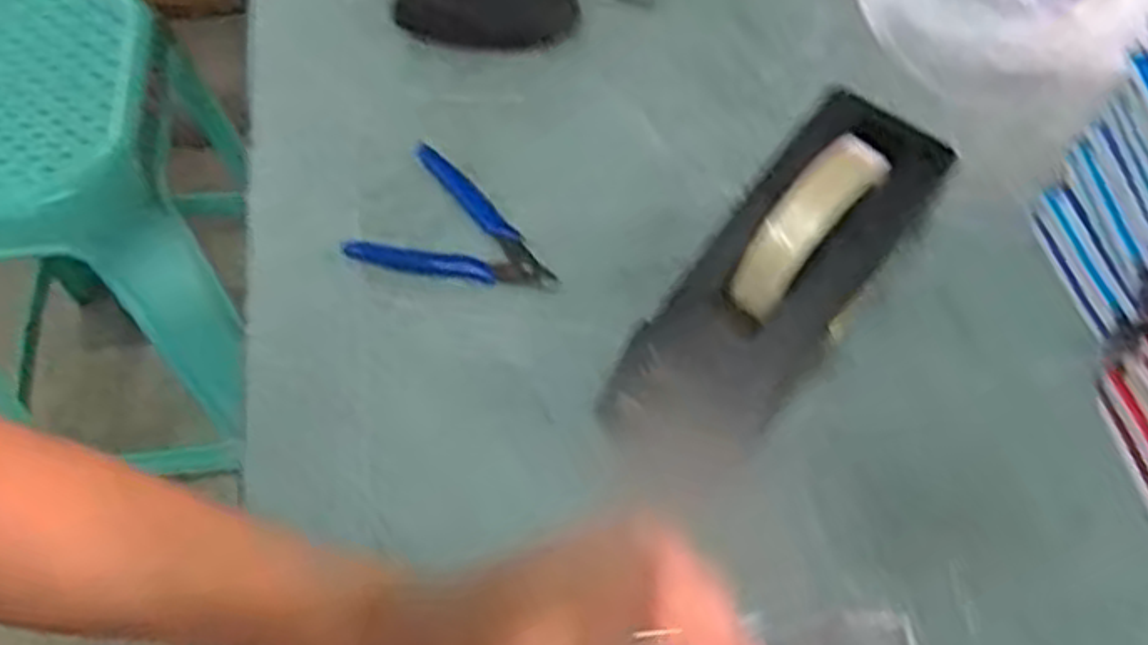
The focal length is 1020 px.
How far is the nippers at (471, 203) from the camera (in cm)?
59.5
